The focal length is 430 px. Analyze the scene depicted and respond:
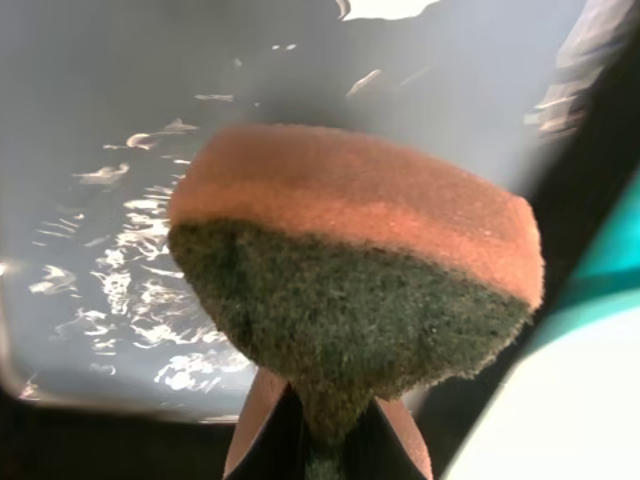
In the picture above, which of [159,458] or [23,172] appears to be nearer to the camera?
[23,172]

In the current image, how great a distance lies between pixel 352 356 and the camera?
0.071 meters

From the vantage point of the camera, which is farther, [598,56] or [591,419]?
[591,419]

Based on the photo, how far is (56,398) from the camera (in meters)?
0.184

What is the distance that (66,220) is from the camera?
0.464 ft

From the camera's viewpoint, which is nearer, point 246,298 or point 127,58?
point 246,298

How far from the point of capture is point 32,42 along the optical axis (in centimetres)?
11.4

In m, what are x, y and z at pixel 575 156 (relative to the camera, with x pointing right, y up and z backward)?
(0.080, 0.026, -0.134)

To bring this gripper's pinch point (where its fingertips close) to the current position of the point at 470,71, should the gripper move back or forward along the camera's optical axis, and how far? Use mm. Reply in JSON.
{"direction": "forward", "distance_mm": 26}

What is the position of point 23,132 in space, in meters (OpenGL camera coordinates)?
(-0.086, 0.031, -0.126)

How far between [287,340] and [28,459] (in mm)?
163

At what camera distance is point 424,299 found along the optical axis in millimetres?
70

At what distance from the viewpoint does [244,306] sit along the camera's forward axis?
7.2 centimetres

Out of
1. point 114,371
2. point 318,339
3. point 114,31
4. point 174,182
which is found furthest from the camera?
point 114,371

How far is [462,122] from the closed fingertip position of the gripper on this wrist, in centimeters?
8.7

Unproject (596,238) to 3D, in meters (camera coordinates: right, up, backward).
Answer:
(0.098, 0.001, -0.150)

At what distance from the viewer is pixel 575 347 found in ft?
0.583

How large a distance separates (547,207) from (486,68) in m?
0.052

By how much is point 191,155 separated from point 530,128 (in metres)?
0.102

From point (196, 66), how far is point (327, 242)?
0.257ft

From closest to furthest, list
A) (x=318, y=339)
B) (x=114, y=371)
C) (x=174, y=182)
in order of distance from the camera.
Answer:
(x=318, y=339) < (x=174, y=182) < (x=114, y=371)

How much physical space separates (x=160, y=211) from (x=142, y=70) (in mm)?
43

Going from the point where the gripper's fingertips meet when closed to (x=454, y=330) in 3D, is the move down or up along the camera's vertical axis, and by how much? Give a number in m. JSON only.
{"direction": "up", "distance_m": 0.019}

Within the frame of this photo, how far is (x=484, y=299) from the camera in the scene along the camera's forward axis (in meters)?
0.072

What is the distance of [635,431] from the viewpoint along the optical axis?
0.683 ft

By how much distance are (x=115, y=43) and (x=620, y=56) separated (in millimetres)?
138

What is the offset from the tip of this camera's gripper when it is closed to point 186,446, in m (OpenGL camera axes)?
(-0.060, -0.058, -0.098)
